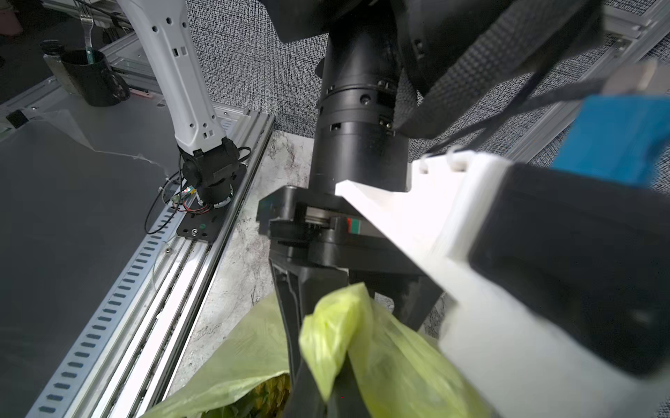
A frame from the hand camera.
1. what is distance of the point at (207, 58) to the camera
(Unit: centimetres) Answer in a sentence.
Relative to the camera, the point at (207, 58) sits at a depth of 63.1 centimetres.
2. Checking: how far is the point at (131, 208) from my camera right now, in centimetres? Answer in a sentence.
Seen from the camera, the point at (131, 208) lies at a depth of 46.1 centimetres.
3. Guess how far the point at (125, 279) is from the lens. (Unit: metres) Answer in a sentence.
Seen from the camera, the point at (125, 279) lies at a depth of 0.387 metres.
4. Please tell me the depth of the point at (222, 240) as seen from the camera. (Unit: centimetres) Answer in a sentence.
From the lens, the point at (222, 240) is about 45.9 centimetres away.
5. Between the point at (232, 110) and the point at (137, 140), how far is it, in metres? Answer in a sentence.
A straight line from the point at (137, 140) to the point at (232, 110) would be 0.252 metres long.
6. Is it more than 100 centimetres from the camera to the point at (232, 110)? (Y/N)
N
